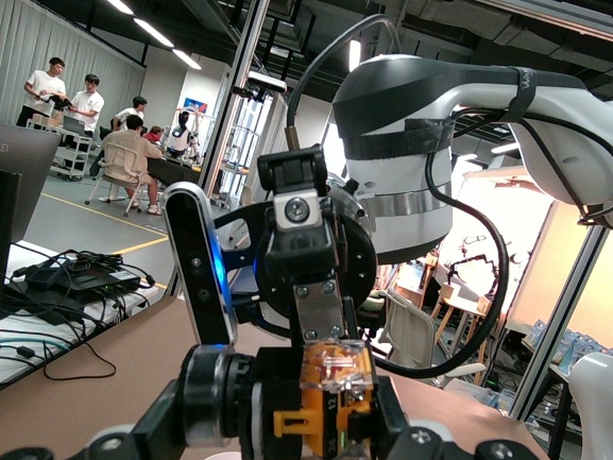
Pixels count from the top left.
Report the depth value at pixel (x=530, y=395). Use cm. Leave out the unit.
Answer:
133.9
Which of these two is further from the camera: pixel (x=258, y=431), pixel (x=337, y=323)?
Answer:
pixel (x=337, y=323)
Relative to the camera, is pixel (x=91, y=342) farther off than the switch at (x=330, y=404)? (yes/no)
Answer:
Yes
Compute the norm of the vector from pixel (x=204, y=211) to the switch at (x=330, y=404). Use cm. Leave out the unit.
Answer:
12.7
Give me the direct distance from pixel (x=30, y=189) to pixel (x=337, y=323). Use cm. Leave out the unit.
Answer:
121.5
